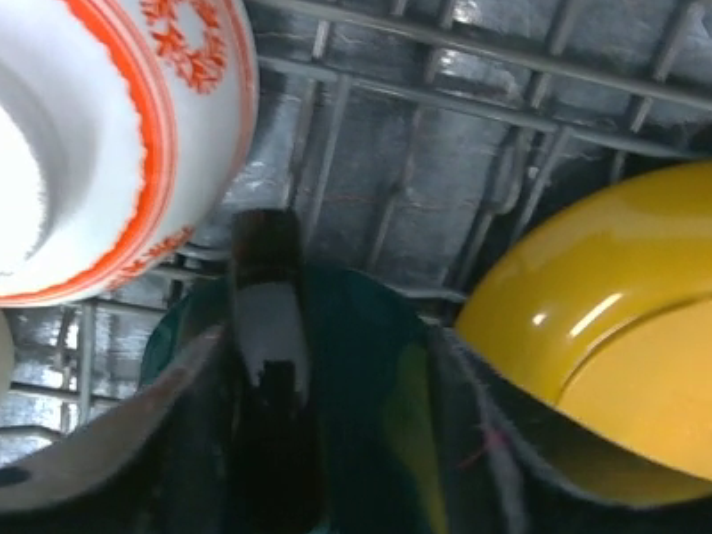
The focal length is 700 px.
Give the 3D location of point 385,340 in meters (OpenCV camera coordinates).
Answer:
(0.007, 0.018, 0.176)

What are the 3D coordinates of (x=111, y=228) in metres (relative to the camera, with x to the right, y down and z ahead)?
(-0.050, -0.008, 0.141)

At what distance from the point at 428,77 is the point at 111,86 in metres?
0.086

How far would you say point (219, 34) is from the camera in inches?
5.71

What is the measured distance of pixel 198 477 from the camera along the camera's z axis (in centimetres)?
10.7

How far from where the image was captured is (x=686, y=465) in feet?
0.717

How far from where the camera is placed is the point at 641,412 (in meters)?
0.206

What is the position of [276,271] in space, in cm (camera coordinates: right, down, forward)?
(-1.6, 0.1, 14.1)

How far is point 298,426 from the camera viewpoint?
133 mm

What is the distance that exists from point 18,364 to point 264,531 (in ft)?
0.452

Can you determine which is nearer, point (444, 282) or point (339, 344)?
point (339, 344)

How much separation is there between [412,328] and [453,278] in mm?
39

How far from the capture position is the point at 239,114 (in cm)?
15.7

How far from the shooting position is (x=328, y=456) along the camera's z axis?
14.0 centimetres

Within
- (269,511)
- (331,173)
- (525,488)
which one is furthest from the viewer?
(331,173)

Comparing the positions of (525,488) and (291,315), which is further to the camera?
(291,315)

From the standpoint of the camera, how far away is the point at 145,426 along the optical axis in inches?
3.59

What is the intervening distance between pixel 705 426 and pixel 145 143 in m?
0.179

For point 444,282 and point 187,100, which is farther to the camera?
point 444,282

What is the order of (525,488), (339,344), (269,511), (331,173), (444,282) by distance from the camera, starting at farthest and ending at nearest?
1. (444,282)
2. (331,173)
3. (339,344)
4. (269,511)
5. (525,488)

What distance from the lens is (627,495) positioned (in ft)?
0.212

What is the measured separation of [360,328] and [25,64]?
0.097m

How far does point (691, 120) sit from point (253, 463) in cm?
14.6
